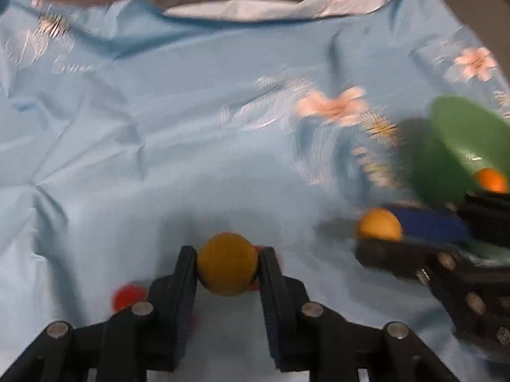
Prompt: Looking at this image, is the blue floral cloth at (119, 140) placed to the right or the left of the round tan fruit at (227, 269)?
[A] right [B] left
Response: B

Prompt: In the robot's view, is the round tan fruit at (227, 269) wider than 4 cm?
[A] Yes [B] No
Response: B

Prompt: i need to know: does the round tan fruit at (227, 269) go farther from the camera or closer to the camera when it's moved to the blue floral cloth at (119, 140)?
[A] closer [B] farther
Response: B

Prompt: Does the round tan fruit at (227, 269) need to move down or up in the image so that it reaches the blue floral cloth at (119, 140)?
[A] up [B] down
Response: A

